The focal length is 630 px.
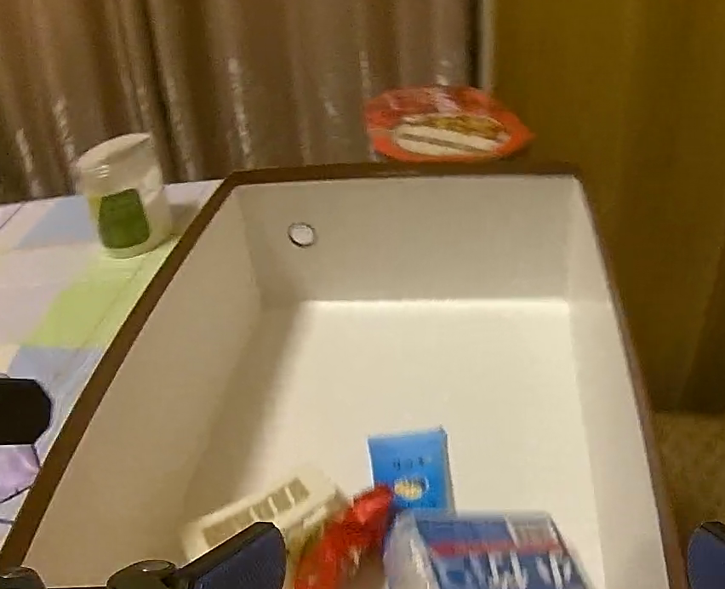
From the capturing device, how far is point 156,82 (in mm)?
1550

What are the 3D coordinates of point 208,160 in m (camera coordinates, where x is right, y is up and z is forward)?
(-0.428, 0.368, 1.686)

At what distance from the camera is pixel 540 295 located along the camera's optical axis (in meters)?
0.462

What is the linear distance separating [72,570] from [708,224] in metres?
0.745

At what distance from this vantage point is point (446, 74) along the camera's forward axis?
4.719 feet

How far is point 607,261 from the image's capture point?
1.040 ft

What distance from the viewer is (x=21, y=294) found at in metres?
0.588

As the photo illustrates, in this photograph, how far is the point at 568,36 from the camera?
0.602 metres

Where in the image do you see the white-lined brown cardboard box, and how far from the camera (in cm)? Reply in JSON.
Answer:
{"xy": [613, 334], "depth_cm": 28.4}

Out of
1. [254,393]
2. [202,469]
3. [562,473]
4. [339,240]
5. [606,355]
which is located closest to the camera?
[606,355]

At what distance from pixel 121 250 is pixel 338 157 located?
3.624 feet

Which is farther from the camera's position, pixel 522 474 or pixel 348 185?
pixel 348 185

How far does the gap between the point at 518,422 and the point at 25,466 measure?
339mm

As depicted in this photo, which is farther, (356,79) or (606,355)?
(356,79)

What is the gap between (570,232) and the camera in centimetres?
42.8

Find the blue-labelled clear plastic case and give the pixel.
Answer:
(497, 574)

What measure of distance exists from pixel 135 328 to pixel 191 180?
1.449m

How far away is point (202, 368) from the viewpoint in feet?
1.286

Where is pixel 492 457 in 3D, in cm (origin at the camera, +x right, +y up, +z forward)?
(7.4, -9.4, 35.6)
